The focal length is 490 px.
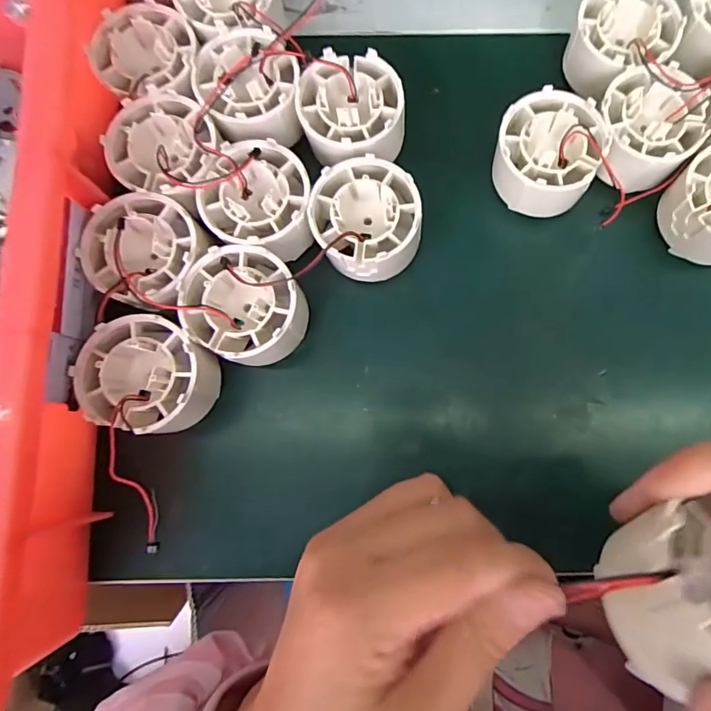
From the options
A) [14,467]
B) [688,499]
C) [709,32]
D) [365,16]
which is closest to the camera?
[688,499]

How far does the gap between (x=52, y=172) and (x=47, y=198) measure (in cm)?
1.2

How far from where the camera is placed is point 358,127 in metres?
0.239

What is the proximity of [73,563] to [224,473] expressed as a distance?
70 mm

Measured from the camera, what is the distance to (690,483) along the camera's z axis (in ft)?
0.409

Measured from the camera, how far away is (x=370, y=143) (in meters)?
0.234

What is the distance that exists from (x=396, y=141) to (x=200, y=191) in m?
0.098

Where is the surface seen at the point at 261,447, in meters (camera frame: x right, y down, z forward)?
(-0.048, 0.048, 0.270)

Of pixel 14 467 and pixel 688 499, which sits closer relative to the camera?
pixel 688 499

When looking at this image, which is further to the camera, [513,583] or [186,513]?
[186,513]

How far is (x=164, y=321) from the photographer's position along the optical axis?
235 millimetres

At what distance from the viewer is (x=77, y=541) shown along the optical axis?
23.8 cm

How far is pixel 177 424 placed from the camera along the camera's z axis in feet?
0.798

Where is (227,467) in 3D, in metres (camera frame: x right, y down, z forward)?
(-0.064, 0.057, 0.264)

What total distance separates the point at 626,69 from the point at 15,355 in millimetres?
289

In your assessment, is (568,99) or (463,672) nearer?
(463,672)

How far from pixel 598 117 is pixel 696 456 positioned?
176 mm

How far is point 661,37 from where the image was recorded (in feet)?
0.754

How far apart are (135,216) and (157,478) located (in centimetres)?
12.0

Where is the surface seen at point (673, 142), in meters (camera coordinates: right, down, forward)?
(0.154, -0.103, 0.219)

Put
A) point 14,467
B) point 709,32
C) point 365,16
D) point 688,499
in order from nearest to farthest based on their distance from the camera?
point 688,499 → point 14,467 → point 709,32 → point 365,16

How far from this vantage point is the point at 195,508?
258mm

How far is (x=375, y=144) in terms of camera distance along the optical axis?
0.234 metres
